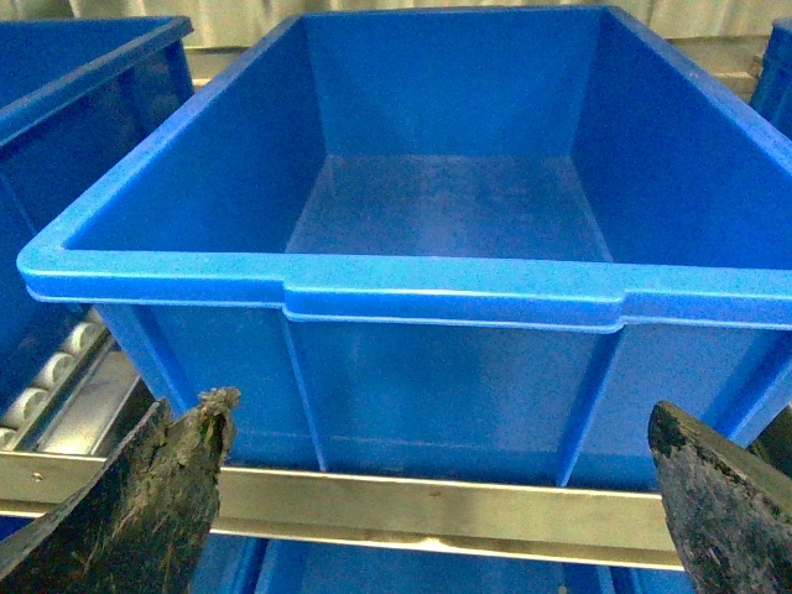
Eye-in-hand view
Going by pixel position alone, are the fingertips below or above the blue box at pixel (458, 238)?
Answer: below
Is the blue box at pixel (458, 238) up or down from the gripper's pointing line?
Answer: down
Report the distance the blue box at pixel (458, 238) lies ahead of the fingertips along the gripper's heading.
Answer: 15 inches
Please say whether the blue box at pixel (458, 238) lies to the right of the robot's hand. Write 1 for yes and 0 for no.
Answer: 1
